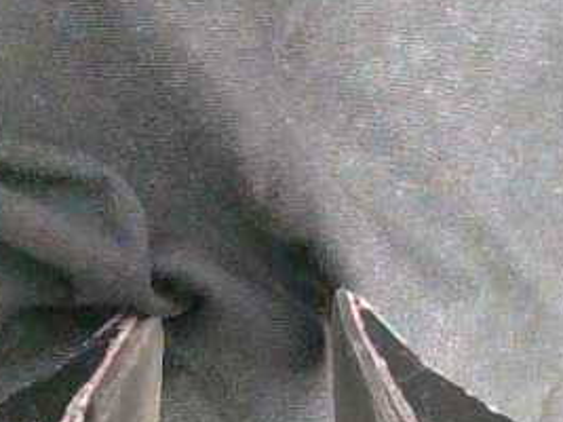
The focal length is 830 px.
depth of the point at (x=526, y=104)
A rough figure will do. 0.19 metres
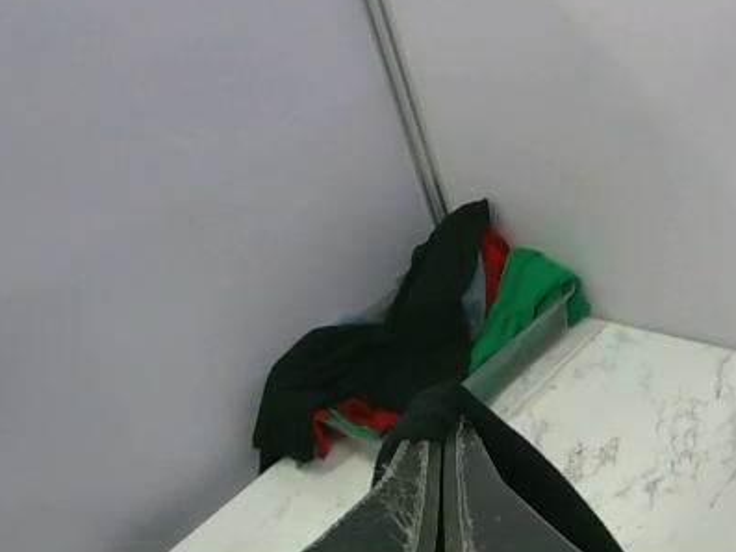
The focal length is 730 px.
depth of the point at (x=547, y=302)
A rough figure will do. 1.08 metres
